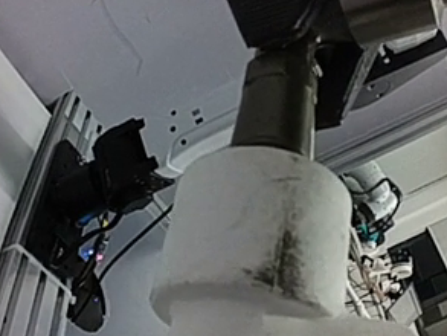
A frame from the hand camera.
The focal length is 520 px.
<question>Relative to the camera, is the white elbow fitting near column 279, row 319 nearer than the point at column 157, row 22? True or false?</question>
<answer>true</answer>
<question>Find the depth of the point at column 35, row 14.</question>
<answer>64.8 cm</answer>
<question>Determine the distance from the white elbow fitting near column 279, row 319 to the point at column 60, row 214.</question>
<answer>54.0 cm</answer>
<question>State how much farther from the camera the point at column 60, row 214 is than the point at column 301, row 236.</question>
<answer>49.5 cm</answer>
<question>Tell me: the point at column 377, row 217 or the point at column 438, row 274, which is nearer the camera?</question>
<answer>the point at column 377, row 217</answer>
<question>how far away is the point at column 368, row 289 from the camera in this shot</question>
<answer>281.1 cm</answer>
